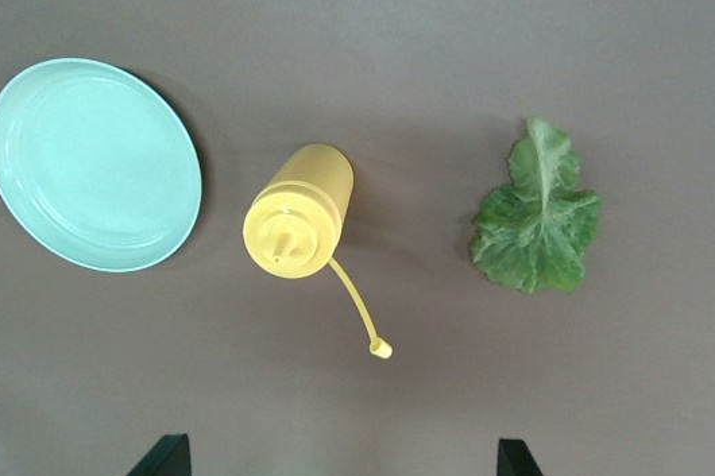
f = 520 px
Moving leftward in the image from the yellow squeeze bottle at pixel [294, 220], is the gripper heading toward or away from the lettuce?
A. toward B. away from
B. away from
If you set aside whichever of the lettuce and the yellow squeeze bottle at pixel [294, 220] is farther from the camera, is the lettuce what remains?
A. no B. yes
A. no
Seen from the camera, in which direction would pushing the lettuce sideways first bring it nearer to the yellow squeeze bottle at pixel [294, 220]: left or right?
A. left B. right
A. left
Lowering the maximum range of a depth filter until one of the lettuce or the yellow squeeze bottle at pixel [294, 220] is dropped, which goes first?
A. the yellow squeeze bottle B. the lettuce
B. the lettuce
